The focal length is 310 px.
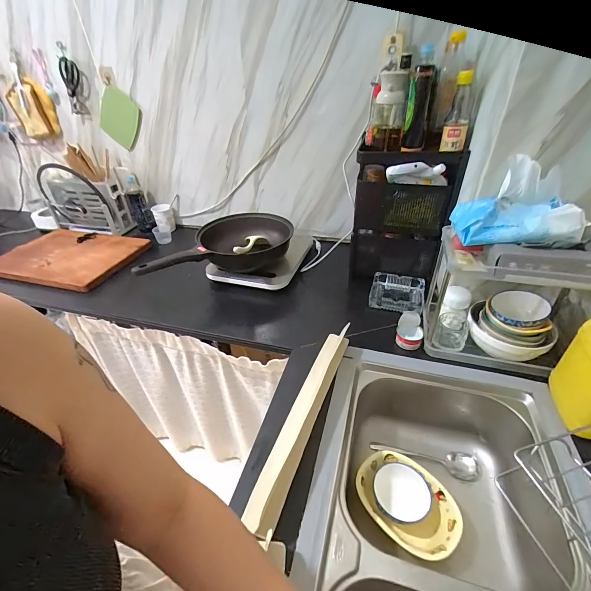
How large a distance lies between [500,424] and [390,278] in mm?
459

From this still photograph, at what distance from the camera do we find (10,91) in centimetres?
114.7

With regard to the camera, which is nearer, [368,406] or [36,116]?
[368,406]

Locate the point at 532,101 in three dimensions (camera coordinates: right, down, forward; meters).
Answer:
(0.407, -0.333, 0.539)

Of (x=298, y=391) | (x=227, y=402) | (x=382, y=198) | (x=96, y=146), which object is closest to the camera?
(x=298, y=391)

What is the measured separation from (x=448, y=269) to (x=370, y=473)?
458 millimetres

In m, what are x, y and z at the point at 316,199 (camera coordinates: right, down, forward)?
(0.078, -0.355, 1.159)

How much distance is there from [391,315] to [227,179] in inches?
31.16

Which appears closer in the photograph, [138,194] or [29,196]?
[138,194]

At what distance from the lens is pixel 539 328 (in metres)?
0.639

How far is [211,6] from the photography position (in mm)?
936

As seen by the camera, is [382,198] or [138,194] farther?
[138,194]

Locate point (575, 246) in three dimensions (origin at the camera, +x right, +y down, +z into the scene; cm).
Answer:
(51.1, -8.9, 57.4)

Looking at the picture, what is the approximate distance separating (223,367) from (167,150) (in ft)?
2.901

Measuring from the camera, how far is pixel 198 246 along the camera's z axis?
3.003 ft

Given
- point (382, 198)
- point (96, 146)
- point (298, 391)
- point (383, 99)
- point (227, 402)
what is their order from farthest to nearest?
point (96, 146), point (227, 402), point (382, 198), point (383, 99), point (298, 391)

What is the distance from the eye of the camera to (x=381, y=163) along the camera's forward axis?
88.1 cm

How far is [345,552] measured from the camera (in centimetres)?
47.5

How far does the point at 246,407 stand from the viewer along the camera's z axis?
3.498 ft

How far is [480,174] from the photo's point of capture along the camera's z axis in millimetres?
687

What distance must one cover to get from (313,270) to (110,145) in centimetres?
92.9

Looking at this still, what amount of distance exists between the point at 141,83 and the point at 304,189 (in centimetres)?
67.2

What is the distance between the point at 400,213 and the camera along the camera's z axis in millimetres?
861
